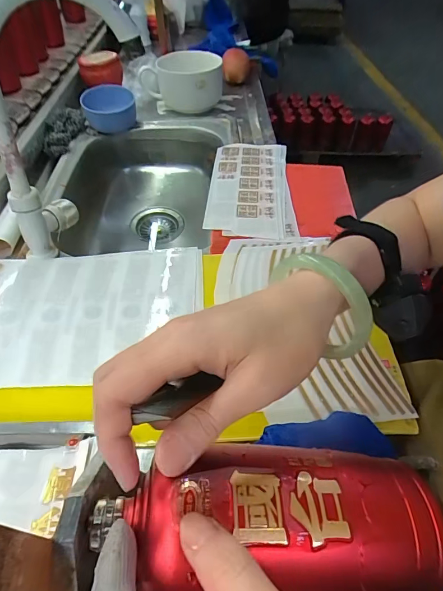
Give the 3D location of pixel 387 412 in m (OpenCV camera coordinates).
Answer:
(0.158, 0.112, 0.335)

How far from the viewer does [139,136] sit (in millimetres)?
798

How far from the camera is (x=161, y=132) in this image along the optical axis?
0.80 metres

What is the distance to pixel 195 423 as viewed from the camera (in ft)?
0.55

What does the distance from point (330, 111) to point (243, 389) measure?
95.04 inches

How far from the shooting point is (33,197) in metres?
0.44

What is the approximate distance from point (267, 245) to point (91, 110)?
50.5 cm

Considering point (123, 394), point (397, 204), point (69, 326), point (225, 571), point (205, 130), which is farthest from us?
point (205, 130)

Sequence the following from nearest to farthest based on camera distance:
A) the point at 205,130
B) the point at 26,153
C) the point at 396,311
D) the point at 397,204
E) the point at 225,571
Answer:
the point at 225,571, the point at 396,311, the point at 397,204, the point at 26,153, the point at 205,130

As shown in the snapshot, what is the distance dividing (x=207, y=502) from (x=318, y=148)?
226.7cm

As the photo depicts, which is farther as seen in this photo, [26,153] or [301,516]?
[26,153]

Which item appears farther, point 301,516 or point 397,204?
point 397,204

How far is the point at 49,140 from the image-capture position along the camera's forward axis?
67.9 centimetres

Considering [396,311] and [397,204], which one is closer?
[396,311]

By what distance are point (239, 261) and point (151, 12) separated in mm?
983

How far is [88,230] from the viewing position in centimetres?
63.4

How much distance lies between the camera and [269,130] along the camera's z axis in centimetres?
75.0

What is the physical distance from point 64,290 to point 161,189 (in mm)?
366

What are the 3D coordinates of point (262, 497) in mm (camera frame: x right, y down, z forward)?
(21, 101, 177)

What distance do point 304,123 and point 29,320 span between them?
6.683ft

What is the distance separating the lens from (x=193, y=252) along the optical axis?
478 mm

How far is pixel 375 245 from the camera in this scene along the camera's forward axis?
270 millimetres

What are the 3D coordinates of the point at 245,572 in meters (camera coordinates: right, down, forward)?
(0.009, 0.104, 0.132)
